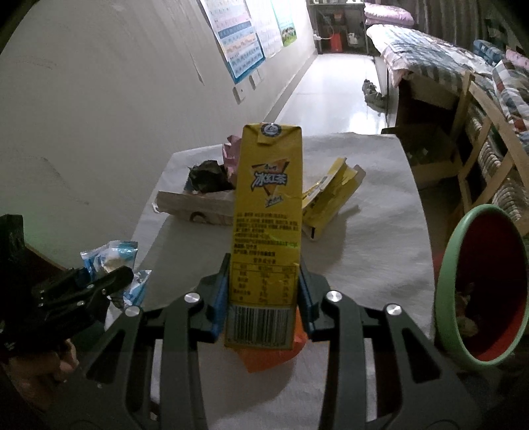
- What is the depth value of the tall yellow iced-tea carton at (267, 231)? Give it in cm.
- I'd estimate 10.0 centimetres.
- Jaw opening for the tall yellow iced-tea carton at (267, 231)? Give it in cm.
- My estimate is 3.4 centimetres.
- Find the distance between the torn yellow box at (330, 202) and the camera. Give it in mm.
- Roughly 260 millimetres.
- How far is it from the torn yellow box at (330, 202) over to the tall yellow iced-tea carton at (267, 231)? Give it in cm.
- It's about 18.3 centimetres.
